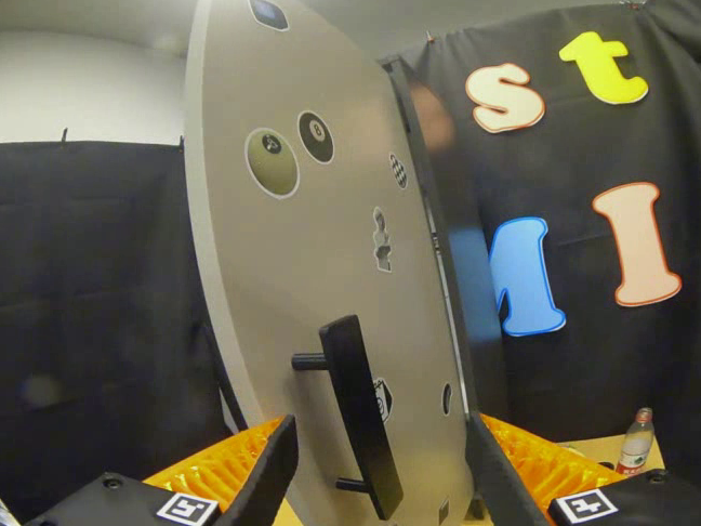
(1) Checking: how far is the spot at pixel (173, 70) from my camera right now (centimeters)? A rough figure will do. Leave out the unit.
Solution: 187
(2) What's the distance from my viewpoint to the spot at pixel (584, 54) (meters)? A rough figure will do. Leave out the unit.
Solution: 0.60
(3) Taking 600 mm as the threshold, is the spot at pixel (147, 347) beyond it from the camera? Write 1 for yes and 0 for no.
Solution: 1
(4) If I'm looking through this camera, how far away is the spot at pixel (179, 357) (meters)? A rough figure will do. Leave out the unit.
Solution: 1.15
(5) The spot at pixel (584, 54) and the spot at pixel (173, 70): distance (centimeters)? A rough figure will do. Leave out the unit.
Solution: 240
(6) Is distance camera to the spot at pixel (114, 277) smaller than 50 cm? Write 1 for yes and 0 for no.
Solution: 0
